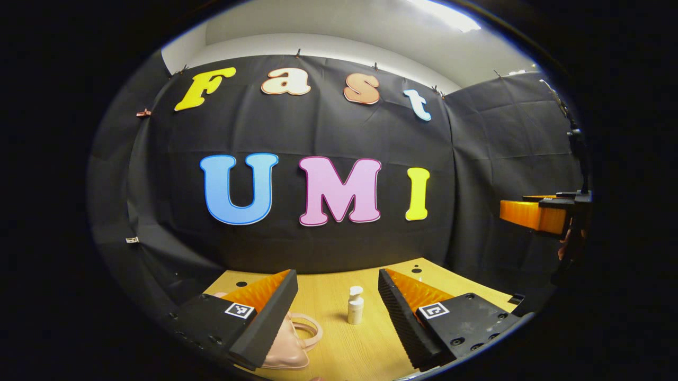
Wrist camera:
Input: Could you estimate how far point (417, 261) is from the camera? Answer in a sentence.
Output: It's about 0.846 m away.
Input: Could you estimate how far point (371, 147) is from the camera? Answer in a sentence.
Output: It's about 0.818 m away.
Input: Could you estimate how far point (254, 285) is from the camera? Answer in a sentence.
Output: It's about 0.097 m away.
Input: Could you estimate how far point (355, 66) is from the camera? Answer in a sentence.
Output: It's about 0.852 m away.
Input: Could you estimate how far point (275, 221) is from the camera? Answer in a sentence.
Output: It's about 0.654 m away.
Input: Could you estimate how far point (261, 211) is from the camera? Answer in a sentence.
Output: It's about 0.627 m away.
